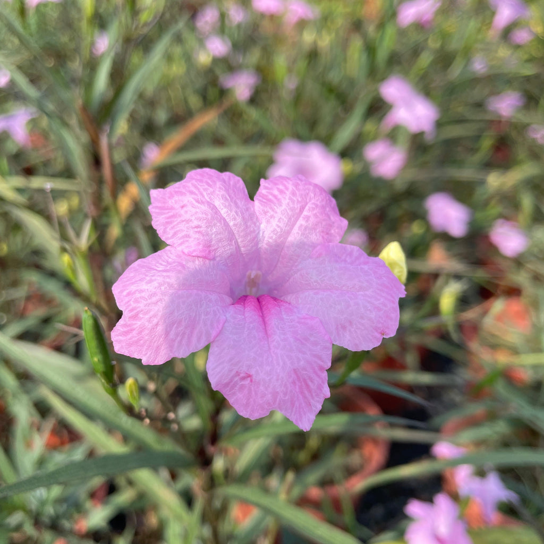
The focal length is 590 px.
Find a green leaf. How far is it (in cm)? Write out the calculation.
Pixel: (140, 79)
Endpoints: (110, 137), (185, 17)
Apparent size = sqrt((185 - 110)^2 + (137 - 17)^2) = 142 px
Physical size: about 4.3 cm
Depth = focal length * physical size / apparent size = 590 * 4.3 / 142 = 17.9 cm
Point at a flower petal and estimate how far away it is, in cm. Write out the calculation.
Pixel: (271, 360)
Endpoints: (228, 309), (316, 412)
Apparent size = sqrt((316 - 228)^2 + (412 - 309)^2) = 135 px
Physical size: about 2.3 cm
Depth = focal length * physical size / apparent size = 590 * 2.3 / 135 = 10.1 cm
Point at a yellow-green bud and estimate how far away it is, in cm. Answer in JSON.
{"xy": [394, 260], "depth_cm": 13.0}
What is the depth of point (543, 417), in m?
0.180
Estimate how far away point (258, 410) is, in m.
0.099
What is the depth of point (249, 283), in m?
0.123
